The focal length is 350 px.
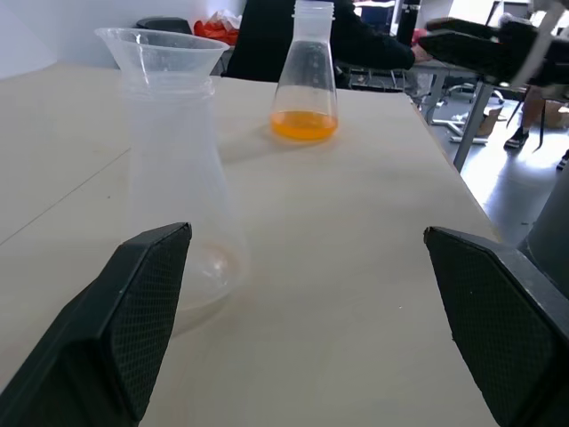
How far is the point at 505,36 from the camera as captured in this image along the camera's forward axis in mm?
306

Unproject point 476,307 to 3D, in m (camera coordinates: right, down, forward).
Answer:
(0.042, 0.020, 0.076)

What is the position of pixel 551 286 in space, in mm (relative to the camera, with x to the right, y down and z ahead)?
(49, 13, 64)

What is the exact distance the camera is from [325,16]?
1.280ft

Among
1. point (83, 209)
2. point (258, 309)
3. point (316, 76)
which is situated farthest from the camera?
point (316, 76)

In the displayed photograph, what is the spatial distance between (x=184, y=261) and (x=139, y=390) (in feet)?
0.120

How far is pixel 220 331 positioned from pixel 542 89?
0.364 metres

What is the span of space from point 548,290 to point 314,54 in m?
0.401

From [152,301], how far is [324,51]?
0.406m

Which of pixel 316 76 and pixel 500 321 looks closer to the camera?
pixel 500 321

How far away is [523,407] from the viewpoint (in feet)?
0.206

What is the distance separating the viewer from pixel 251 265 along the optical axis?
0.829 ft

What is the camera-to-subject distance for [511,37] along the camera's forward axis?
305 mm

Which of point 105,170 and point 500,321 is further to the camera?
point 105,170

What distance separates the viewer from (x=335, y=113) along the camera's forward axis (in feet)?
1.482

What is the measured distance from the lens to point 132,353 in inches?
2.54

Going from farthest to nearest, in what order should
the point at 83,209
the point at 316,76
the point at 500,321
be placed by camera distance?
the point at 316,76 > the point at 83,209 > the point at 500,321

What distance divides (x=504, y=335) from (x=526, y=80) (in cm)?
34.7

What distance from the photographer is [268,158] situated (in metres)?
0.422

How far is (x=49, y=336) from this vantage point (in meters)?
0.055

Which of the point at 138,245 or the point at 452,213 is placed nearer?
the point at 138,245

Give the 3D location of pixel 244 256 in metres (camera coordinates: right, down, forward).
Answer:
(-0.029, 0.030, 0.254)
